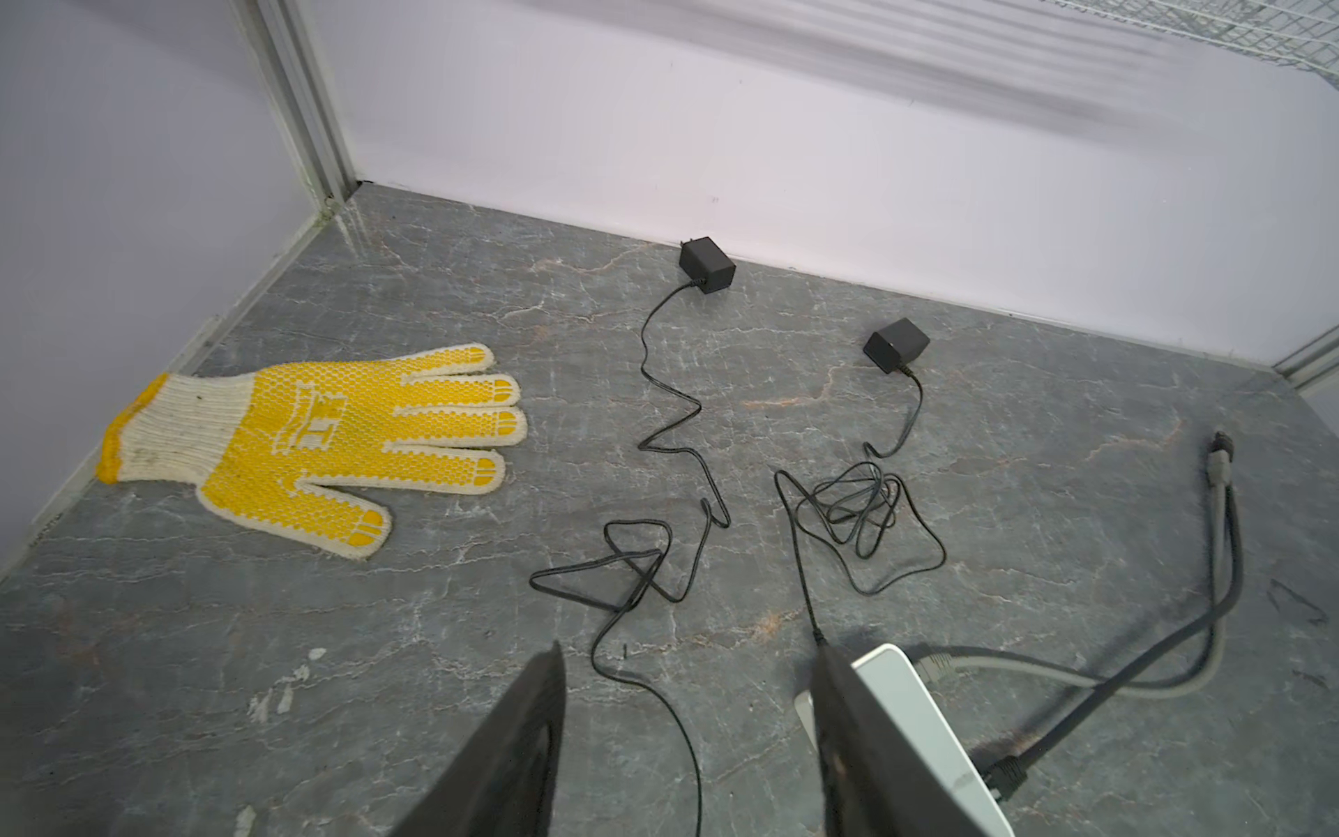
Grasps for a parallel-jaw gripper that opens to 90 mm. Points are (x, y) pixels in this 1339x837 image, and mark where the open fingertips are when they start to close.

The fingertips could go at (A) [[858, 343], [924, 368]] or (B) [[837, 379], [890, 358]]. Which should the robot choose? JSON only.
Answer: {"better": "A", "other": "finger_hits_object"}

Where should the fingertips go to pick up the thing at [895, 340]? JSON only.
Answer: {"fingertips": [[865, 334], [921, 372]]}

